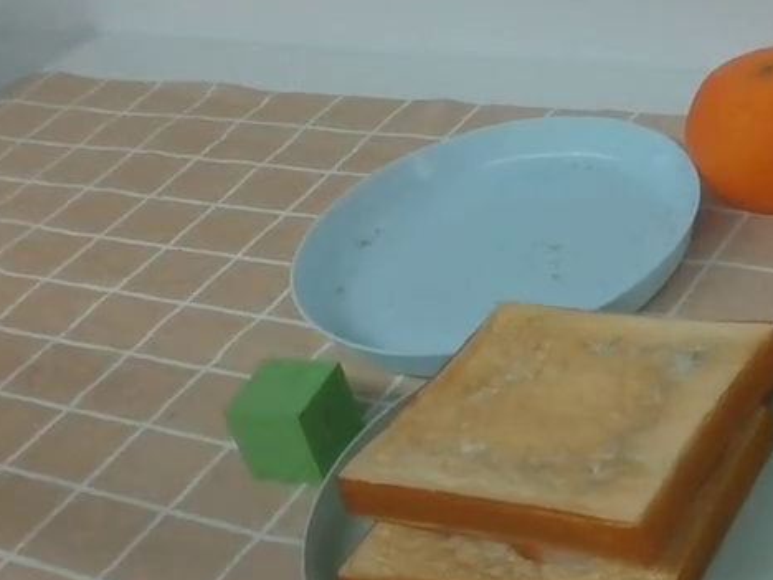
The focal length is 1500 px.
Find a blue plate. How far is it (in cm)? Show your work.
Location: (535, 212)
Edges: (294, 302), (696, 176)
Size in pixels = √((696 - 294)² + (302 - 176)²) = 421 px
Physical size ≈ 18.6 cm
Distance = focal length × physical size / size in pixels = 1500 × 18.6 / 421 = 66.3 cm
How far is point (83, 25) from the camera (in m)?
1.024
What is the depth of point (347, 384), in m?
0.587
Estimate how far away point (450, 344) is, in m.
0.627
